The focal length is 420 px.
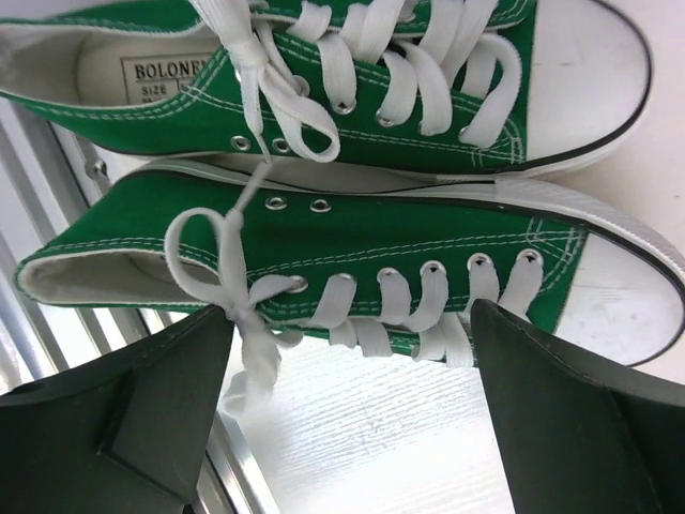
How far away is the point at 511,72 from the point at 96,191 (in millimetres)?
227

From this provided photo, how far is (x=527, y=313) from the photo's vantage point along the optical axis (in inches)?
6.43

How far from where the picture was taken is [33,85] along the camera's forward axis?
158mm

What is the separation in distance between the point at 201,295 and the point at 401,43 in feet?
0.36

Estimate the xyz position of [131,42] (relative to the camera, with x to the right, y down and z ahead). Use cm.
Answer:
(-9.7, -9.7, 18.6)

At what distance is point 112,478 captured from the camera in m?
0.08

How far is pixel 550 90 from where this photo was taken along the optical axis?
164 mm

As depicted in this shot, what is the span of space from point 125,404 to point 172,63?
16.5cm

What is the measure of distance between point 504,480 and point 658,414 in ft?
0.70

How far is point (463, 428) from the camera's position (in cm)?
23.4

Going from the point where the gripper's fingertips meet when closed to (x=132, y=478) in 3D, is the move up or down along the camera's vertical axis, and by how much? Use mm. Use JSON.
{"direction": "down", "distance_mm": 25}

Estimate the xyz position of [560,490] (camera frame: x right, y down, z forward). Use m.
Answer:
(0.044, 0.048, 0.085)

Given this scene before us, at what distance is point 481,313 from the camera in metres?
0.14

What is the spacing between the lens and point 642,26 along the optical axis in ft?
0.63

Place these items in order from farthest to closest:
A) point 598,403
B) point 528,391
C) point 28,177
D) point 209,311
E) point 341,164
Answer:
point 28,177
point 341,164
point 209,311
point 528,391
point 598,403

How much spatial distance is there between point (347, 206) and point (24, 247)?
193 mm

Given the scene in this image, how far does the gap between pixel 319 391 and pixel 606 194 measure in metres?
0.18

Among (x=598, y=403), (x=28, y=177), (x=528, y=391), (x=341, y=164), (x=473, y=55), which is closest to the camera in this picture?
(x=598, y=403)

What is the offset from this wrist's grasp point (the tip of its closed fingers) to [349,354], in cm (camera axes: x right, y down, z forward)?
(0.0, 3.4, 8.2)

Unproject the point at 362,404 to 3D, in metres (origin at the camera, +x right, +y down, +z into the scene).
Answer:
(0.008, 0.083, 0.235)

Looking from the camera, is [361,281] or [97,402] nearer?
[97,402]

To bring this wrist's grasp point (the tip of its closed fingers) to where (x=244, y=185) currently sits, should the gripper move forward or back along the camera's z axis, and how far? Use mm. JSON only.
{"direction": "forward", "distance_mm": 27}

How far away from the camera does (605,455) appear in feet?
0.23

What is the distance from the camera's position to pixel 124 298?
16.9cm

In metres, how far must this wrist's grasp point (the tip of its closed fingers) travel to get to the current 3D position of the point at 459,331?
0.04

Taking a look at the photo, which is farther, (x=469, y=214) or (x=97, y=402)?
(x=469, y=214)

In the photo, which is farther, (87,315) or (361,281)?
(87,315)
